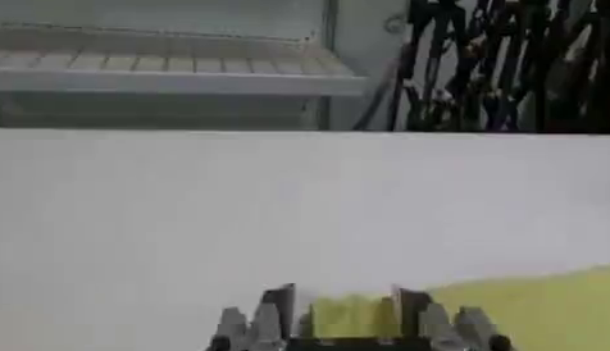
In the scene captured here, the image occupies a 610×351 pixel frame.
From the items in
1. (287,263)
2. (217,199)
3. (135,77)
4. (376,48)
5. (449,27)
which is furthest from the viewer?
(376,48)

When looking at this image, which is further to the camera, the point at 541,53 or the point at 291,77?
the point at 541,53

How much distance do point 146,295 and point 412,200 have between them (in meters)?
0.213

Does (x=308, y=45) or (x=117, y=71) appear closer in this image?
(x=117, y=71)

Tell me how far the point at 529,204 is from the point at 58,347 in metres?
0.352

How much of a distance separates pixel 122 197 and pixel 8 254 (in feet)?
0.259

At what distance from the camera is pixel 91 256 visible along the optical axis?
0.828ft

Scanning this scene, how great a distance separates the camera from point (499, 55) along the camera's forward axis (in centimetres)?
119.0

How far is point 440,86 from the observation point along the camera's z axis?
1.067m

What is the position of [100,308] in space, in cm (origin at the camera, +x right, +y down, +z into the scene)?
(-10.5, 6.9, 21.8)

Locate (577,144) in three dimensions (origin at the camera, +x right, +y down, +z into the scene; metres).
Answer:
(0.326, -0.037, 0.492)

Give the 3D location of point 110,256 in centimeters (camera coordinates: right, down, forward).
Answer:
(-11.5, 4.9, 25.4)

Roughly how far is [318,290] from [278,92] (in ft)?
2.246

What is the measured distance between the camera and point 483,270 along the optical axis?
0.892ft

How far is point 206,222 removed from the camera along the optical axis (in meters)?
0.293

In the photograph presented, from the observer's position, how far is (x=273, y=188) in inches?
13.36

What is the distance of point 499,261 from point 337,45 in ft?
3.340

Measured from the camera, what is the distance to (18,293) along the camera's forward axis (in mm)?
222

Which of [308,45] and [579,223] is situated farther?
[308,45]

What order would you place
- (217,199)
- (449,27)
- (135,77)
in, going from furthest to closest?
1. (449,27)
2. (135,77)
3. (217,199)

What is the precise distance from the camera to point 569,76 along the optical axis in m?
1.283

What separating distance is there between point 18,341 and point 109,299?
42mm

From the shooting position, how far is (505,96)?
3.890 ft
